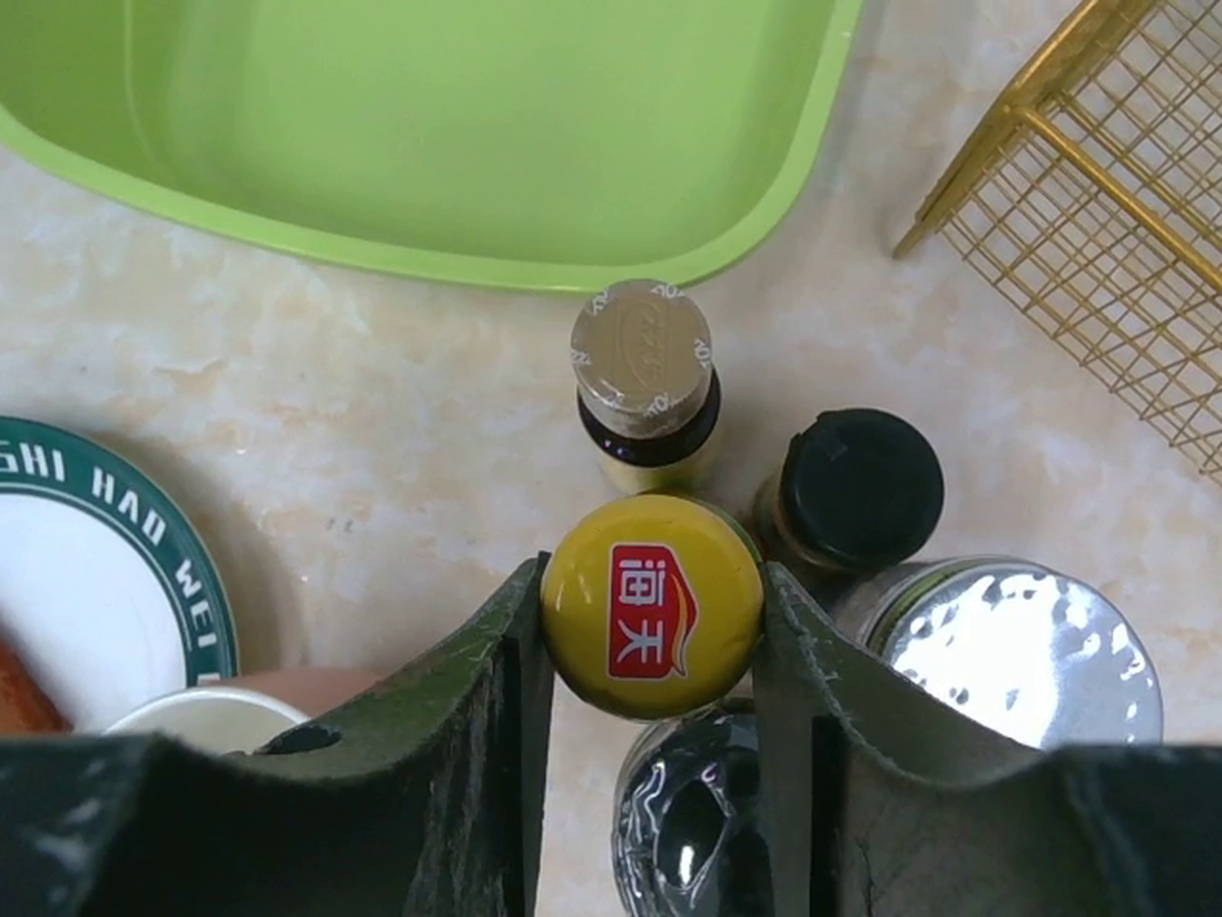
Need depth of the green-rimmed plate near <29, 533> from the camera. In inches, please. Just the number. 11.9
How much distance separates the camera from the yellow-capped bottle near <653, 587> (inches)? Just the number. 4.7
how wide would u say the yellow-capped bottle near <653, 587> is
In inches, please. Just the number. 1.2
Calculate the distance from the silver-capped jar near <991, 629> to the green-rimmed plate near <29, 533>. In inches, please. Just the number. 13.1
